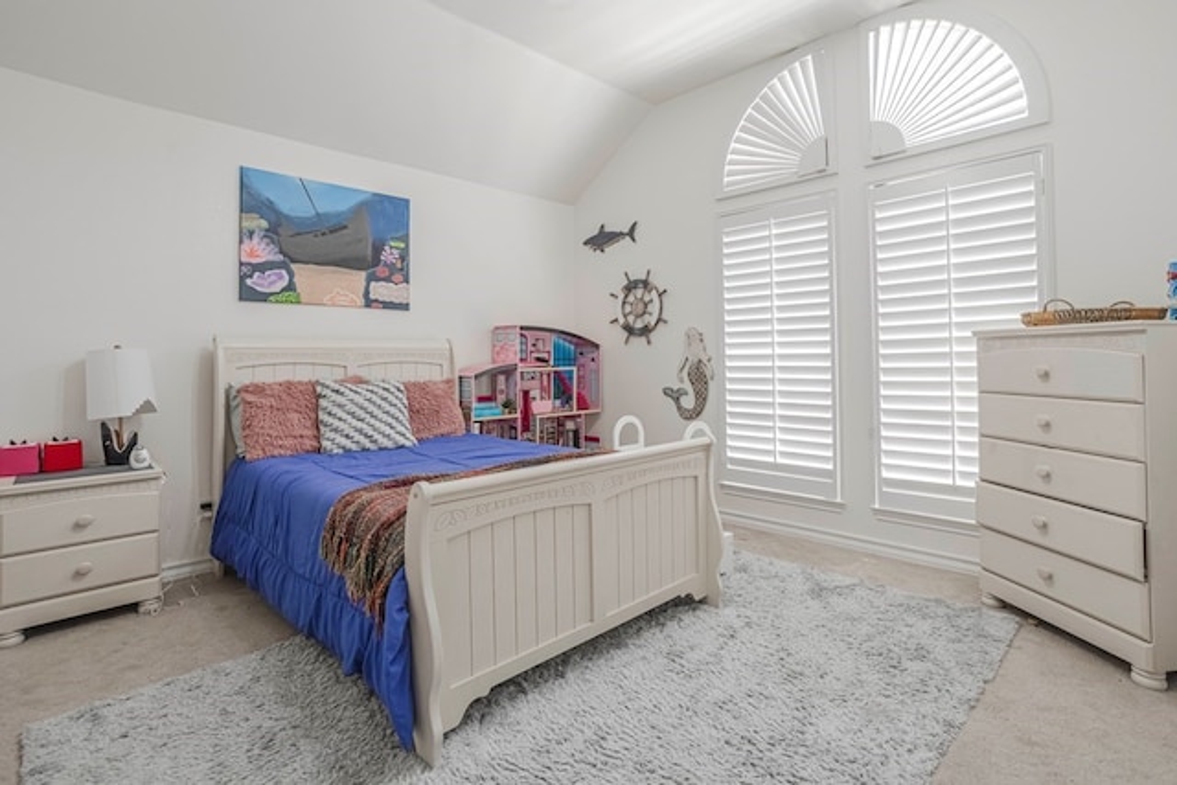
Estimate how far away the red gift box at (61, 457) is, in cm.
257.0
